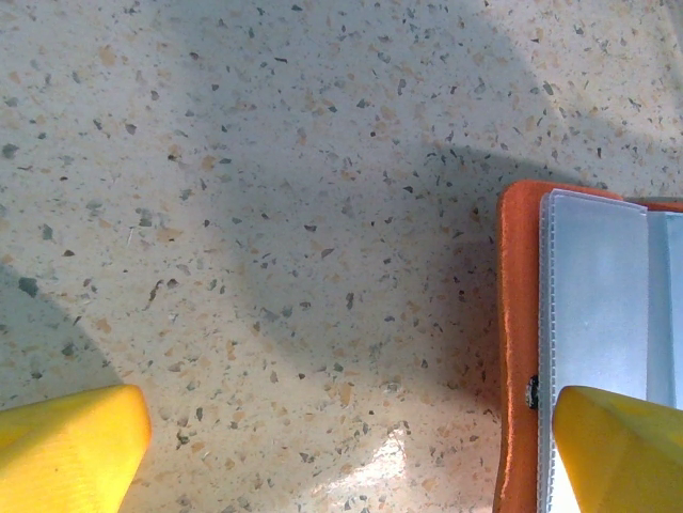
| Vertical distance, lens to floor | 4 inches |
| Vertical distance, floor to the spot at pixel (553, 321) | 1 inch |
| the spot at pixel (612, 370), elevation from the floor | 1 inch |
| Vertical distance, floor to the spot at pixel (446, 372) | 0 inches |
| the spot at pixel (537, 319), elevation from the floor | 1 inch |
